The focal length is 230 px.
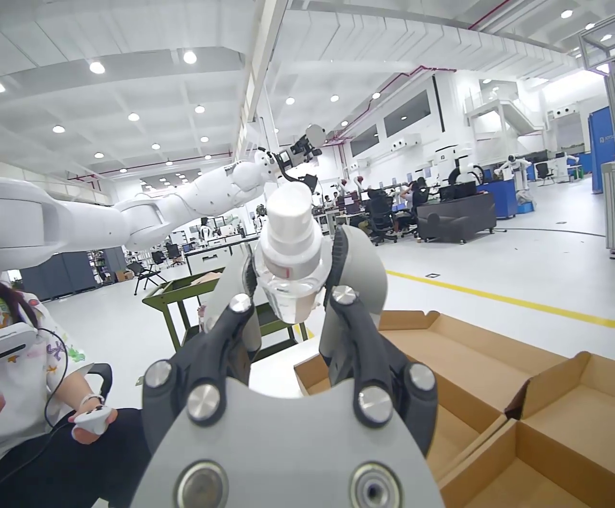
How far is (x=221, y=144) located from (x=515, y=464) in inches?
290.62

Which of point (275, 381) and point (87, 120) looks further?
point (87, 120)

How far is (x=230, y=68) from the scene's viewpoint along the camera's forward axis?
11.645ft

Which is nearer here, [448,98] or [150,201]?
[150,201]

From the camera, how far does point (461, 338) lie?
1.817 feet

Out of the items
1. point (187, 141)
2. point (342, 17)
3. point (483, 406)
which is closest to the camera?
point (483, 406)

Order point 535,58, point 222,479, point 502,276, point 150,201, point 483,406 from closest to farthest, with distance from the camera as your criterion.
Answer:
point 222,479 → point 483,406 → point 150,201 → point 502,276 → point 535,58

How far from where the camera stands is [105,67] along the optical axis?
2976 mm

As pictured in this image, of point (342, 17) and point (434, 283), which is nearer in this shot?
point (434, 283)

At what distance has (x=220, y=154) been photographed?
6.771 metres

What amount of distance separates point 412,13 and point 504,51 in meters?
1.918

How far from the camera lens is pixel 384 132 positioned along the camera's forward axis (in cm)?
608.2

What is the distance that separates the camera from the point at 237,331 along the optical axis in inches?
3.17

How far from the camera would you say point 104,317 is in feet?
11.769

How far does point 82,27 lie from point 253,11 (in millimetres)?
2000

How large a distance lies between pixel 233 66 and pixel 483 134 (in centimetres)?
496.1

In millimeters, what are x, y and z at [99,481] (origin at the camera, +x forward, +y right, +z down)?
(430, -433, 511)

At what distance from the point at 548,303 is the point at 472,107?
192.44 inches

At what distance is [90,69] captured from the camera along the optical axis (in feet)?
9.538

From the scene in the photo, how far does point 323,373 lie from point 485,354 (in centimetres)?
37.0

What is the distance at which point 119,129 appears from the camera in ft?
15.370

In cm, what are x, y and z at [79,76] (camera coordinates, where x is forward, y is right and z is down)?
(292.2, -308.1, -235.4)

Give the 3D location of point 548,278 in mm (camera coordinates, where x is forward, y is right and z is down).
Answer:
(1696, 2005, 271)
